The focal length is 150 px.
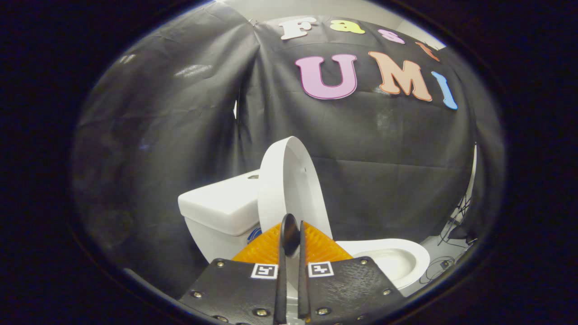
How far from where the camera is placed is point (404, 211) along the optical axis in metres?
0.613

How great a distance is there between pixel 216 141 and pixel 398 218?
1.014 metres

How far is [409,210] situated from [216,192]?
35.04 inches

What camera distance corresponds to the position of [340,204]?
73.1 cm

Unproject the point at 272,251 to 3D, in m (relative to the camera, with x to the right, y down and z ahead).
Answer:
(-0.014, 0.067, 0.089)

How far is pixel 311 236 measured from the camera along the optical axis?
0.361 feet

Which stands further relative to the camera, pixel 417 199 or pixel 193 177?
pixel 417 199

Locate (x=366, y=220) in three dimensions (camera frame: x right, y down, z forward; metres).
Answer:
(0.406, 0.326, 0.696)

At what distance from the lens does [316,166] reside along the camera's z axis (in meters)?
0.739

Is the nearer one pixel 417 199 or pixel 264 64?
pixel 417 199

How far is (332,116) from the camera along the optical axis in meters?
0.681

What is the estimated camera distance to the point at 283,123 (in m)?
0.743

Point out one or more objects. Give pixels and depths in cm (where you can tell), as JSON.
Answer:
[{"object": "tank", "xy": [221, 208], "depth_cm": 13.6}, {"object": "bowl", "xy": [397, 260]}]

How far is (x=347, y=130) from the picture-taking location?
668 millimetres

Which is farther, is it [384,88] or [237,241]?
[384,88]

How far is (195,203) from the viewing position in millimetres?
141

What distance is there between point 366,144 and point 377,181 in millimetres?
220

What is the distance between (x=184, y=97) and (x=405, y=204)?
1.199 meters
